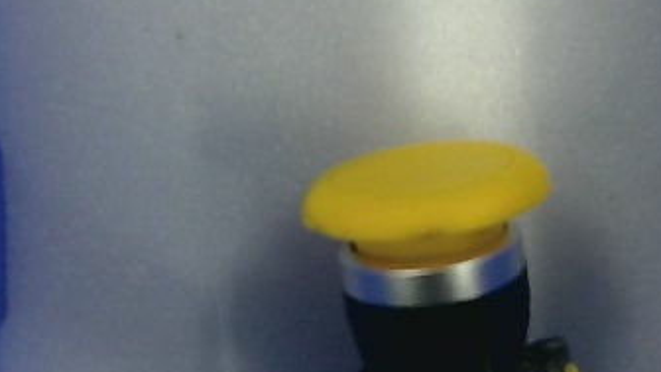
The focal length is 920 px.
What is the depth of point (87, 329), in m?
0.164
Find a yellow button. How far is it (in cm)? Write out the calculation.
Pixel: (416, 205)
Endpoints: (306, 218), (550, 188)
Size in the image = √((550 - 306)² + (218 - 188)²) = 246 px
Physical size ≈ 3.7 cm
Depth = focal length · physical size / size in the image = 920 · 3.7 / 246 = 13.8 cm
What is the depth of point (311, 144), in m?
0.163
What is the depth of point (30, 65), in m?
0.159
